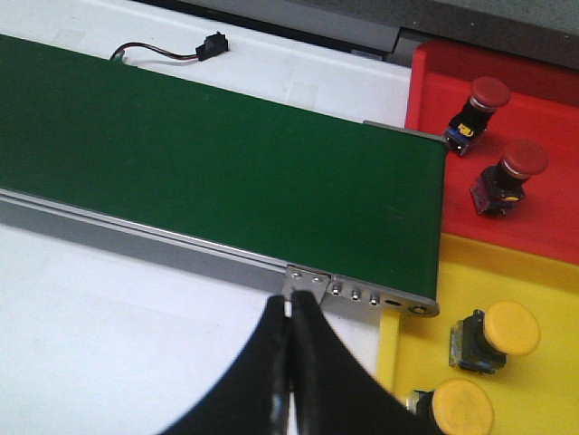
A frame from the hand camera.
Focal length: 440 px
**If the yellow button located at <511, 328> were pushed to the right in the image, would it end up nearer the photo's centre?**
no

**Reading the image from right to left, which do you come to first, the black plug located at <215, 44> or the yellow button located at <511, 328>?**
the yellow button

